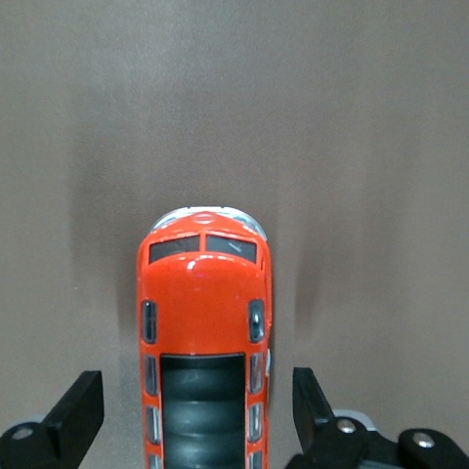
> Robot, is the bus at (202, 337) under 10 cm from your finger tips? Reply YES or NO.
YES.
